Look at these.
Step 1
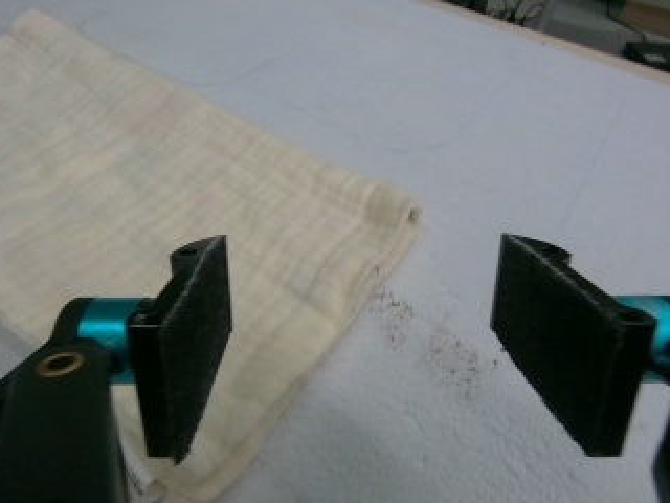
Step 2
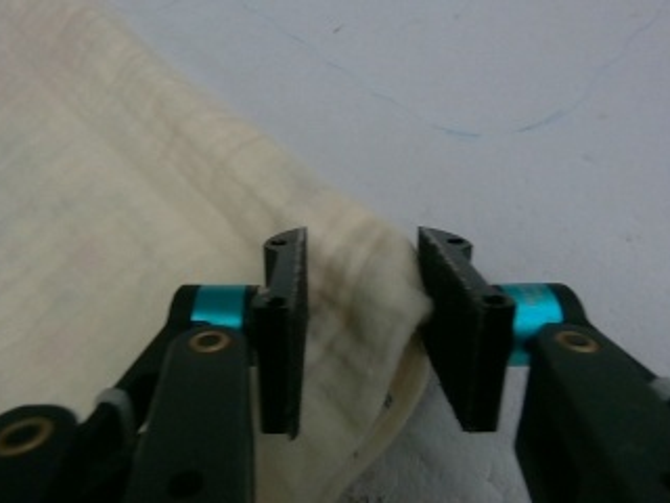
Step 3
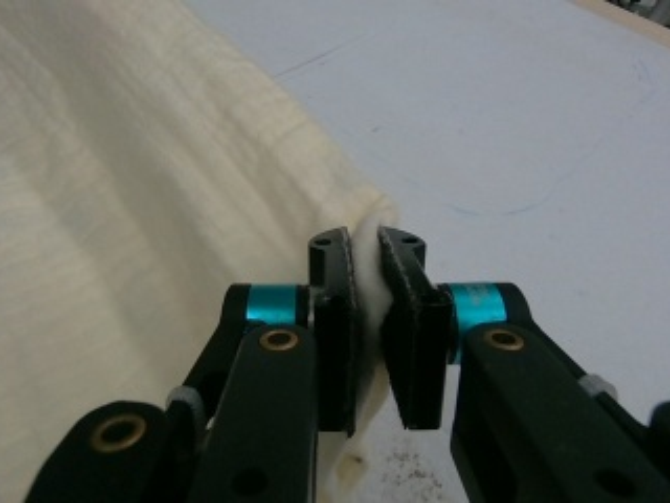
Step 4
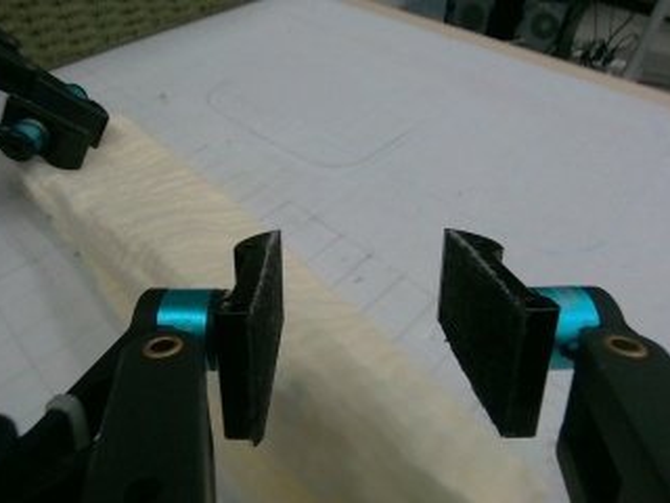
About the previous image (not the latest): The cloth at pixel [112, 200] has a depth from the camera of 0.165m.
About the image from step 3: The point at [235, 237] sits 0.138m from the camera.
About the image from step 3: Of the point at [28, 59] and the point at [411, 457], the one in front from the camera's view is the point at [411, 457].
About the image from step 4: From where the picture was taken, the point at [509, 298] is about 0.076m away.
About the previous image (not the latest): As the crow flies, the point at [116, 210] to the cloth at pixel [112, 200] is 0.005m.
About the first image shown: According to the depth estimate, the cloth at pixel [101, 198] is 0.205m from the camera.
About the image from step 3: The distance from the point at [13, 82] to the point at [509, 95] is 0.236m.
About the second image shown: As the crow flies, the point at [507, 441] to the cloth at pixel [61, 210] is 0.128m.
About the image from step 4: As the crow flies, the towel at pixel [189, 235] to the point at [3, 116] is 0.115m.
